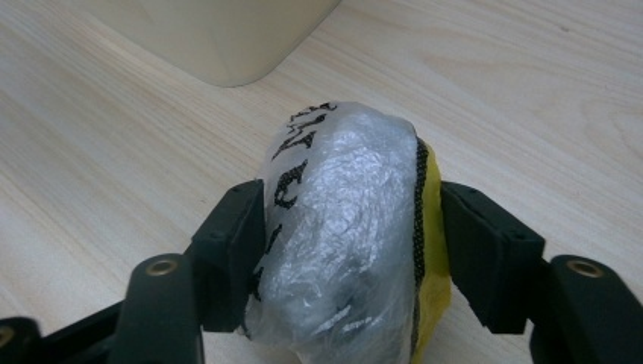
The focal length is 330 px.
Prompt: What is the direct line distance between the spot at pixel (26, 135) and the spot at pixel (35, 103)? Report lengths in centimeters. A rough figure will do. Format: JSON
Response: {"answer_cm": 2}

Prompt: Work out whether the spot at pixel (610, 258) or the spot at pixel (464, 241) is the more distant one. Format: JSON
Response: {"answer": "spot at pixel (610, 258)"}

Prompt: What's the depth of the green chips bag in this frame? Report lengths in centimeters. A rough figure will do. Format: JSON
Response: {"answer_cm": null}

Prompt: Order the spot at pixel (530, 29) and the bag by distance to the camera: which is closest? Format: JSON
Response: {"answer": "bag"}

